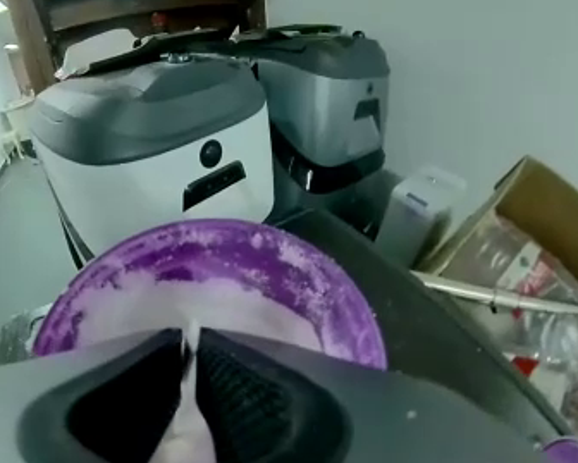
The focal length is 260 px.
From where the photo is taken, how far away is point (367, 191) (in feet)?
3.90

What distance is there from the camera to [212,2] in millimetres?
1138

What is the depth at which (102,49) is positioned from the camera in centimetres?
39.3

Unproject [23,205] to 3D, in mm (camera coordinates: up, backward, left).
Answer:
(181, -1561, 2415)

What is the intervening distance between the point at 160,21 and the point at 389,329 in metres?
1.49

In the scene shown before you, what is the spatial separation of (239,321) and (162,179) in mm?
302

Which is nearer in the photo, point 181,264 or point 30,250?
point 181,264

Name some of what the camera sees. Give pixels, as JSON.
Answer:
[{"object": "scoop", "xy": [179, 441]}]

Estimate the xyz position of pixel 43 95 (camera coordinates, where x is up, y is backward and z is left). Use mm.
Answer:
(297, -341, 506)

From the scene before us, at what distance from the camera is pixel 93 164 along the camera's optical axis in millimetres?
302

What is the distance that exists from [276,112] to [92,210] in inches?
27.47

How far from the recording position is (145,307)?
0.531 ft

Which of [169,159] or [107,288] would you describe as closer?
[107,288]

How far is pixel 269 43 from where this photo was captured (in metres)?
0.74

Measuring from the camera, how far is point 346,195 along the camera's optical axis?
3.505ft

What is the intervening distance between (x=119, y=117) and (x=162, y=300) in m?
0.30

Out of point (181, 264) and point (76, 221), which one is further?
point (76, 221)

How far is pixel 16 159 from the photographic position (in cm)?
224.6
